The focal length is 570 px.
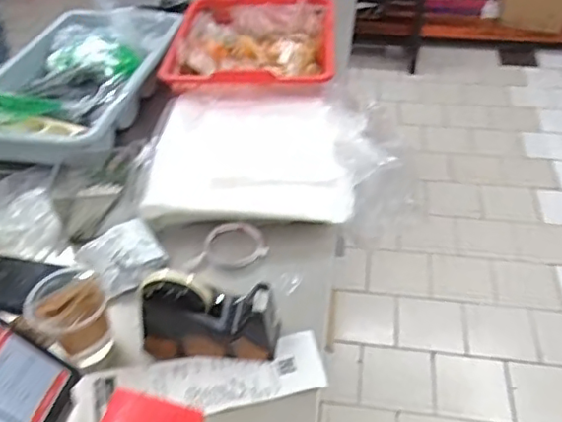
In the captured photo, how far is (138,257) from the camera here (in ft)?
2.546

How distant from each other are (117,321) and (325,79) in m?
0.545

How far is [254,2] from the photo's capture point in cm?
128.0

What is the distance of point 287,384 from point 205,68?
26.88 inches

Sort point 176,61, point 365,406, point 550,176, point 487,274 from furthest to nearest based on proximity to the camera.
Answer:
point 550,176
point 487,274
point 365,406
point 176,61

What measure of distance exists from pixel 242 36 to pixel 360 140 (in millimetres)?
442

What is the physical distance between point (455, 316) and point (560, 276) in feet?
1.359

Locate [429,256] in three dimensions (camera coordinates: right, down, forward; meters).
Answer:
(0.513, 0.158, 1.985)

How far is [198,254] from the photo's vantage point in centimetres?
83.0

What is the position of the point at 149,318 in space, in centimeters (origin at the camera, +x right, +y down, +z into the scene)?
(-15.8, 12.9, 68.8)

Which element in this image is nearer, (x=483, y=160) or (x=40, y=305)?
(x=40, y=305)

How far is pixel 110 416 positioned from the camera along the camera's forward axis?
1.677 feet

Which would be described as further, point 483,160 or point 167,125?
point 483,160

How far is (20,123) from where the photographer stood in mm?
968

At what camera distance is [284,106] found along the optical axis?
0.988 metres

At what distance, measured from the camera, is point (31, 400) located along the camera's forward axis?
615 millimetres

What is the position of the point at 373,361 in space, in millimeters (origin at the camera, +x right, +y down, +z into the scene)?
(261, 425, 1624)

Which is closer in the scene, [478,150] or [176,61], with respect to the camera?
[176,61]

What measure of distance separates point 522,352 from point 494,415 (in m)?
0.210

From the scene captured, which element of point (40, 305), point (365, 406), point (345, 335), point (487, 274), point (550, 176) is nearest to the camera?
point (40, 305)

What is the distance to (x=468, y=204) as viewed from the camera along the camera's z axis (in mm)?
2120

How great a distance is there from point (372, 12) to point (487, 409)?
1869 mm

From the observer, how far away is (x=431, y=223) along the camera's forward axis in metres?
2.055
